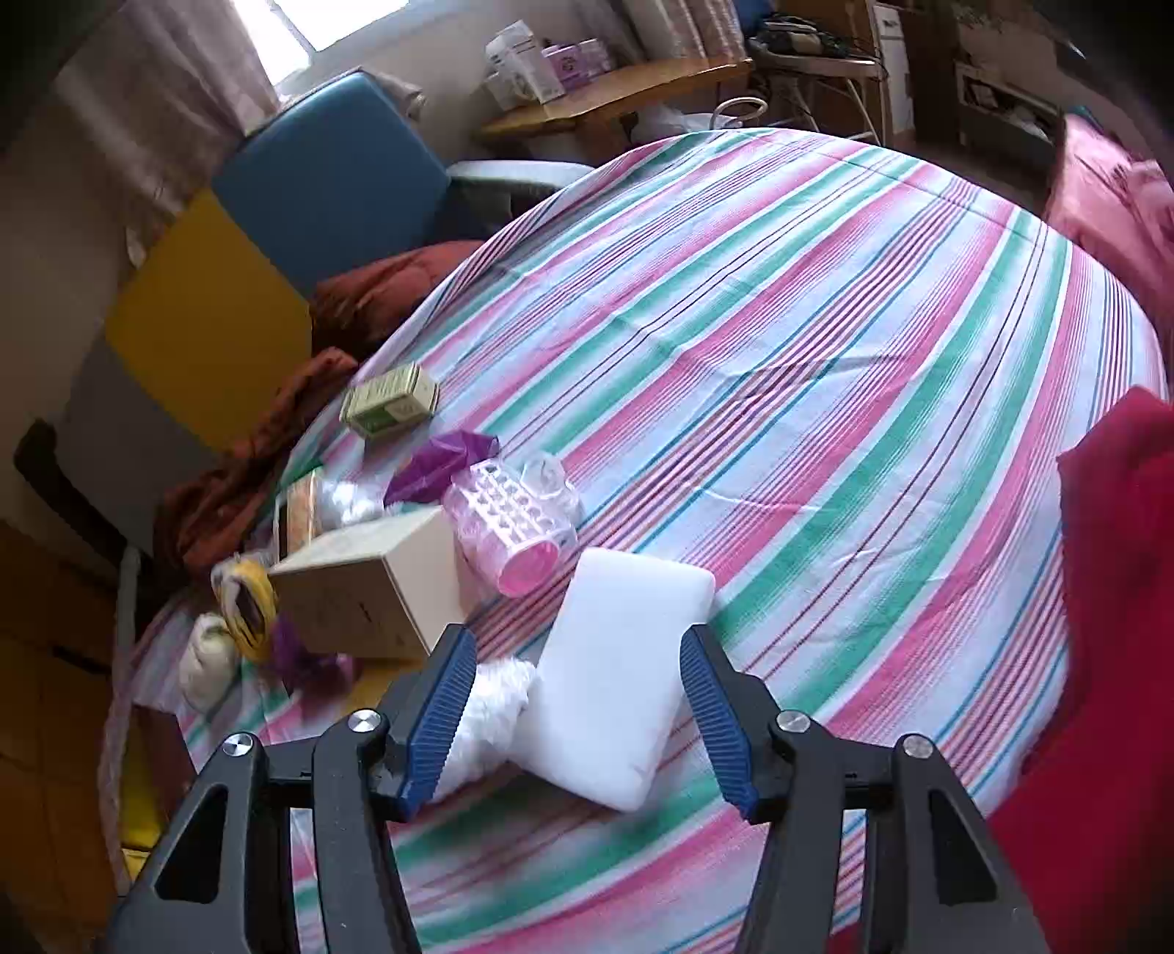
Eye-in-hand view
**Question:** I want the one farther from the camera, the pink perforated cup or the white foam block. Reply in plain English.
**Answer:** It's the pink perforated cup.

**Question:** Give the depth of the green carton relative to the camera. [inches] No need to be exact. Reply in plain English.
**Answer:** Roughly 11 in.

**Question:** I'd like the distance from the camera to the cardboard box. [inches] No need to be exact. Reply in plain English.
**Answer:** I'd estimate 7 in.

**Question:** Determine whether the pink perforated cup is narrower than 1 in. (Y/N)
**Answer:** N

